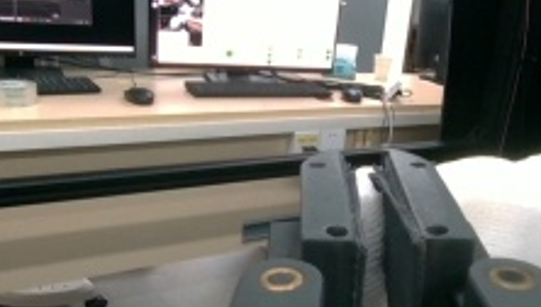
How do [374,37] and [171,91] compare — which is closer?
[171,91]

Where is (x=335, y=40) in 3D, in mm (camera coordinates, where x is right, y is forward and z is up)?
(218, 1771, 379)

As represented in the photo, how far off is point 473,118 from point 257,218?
651mm

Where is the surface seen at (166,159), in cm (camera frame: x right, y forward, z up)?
(-24.7, 129.6, -1.5)

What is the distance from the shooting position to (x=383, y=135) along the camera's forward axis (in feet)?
5.147

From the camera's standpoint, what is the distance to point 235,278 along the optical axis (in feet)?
6.432

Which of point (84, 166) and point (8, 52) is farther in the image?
point (8, 52)

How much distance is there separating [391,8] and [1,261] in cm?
453.8

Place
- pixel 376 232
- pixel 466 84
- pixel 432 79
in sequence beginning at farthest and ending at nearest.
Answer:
pixel 432 79 > pixel 466 84 > pixel 376 232

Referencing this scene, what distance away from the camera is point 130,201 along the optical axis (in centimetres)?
133.4

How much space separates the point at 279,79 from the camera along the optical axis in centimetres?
169.7

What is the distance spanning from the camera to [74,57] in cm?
154.7

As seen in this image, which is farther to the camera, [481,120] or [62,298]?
[62,298]

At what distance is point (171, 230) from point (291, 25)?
0.749 m

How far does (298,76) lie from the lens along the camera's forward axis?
1.771m

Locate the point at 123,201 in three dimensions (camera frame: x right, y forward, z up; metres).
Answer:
(-0.360, 1.325, -0.117)

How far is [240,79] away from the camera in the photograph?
5.435 feet

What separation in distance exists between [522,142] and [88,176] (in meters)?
1.067

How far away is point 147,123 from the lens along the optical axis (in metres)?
1.250

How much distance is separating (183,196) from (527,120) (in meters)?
0.917

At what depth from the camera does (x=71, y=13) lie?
1.488 metres

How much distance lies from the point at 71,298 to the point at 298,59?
3.418 ft

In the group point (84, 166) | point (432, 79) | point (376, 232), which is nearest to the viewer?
point (376, 232)
